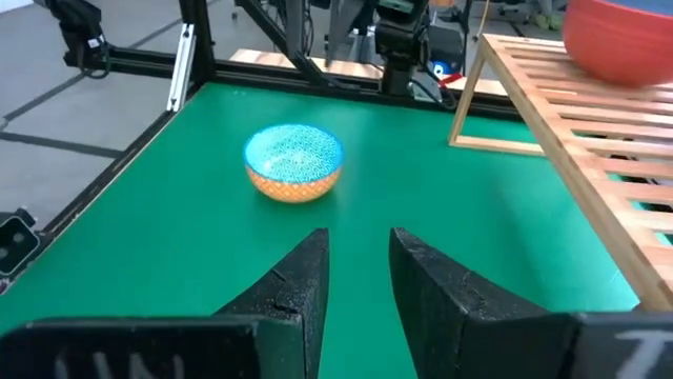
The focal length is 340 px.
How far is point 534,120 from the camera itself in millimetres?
303

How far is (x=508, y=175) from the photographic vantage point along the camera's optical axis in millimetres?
507

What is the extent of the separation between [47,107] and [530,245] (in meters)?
2.806

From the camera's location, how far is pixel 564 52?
0.425 meters

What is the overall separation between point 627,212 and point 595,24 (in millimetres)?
220

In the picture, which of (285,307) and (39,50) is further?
(39,50)

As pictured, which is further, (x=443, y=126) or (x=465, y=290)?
(x=443, y=126)

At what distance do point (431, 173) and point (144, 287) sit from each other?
1.259 feet

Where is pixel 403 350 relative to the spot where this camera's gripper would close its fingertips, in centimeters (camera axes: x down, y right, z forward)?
(12.3, 5.0, 19.3)

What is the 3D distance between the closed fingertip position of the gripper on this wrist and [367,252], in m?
0.279

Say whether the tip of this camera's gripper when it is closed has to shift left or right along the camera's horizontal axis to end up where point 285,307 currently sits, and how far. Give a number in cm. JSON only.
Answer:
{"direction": "left", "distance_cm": 1.9}

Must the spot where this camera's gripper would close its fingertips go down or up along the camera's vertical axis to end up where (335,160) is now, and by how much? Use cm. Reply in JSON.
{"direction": "up", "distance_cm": 5.4}

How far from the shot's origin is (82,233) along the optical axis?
37.3cm

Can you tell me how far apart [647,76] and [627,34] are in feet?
0.172

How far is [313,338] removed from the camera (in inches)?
2.76

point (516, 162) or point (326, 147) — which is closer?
point (326, 147)

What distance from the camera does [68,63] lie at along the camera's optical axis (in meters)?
0.685

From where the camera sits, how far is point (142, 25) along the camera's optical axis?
339.3 centimetres

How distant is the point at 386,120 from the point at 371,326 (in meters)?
0.383

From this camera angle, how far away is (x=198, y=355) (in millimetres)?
35

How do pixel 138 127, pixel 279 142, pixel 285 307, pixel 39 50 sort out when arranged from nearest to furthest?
pixel 285 307 → pixel 279 142 → pixel 138 127 → pixel 39 50

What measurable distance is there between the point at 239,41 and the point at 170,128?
2426 mm

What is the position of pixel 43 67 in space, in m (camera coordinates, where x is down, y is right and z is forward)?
(-0.934, -2.232, 2.617)

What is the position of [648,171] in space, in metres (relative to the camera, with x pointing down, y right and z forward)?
(-0.013, 0.221, 0.240)

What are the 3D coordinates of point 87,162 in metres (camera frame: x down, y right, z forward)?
(-0.144, -1.314, 1.817)

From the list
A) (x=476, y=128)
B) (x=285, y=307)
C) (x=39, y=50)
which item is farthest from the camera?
(x=39, y=50)

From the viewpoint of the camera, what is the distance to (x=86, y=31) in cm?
64.8
